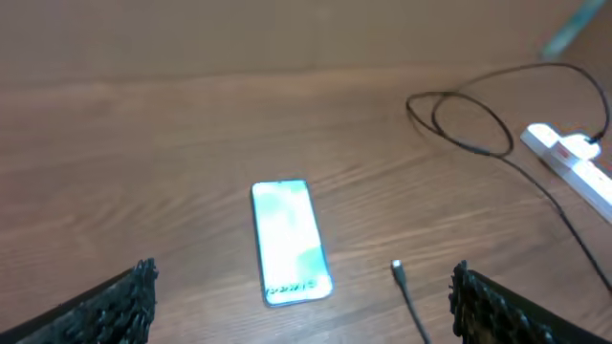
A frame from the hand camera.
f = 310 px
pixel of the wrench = Wrench not found.
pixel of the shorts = Not found.
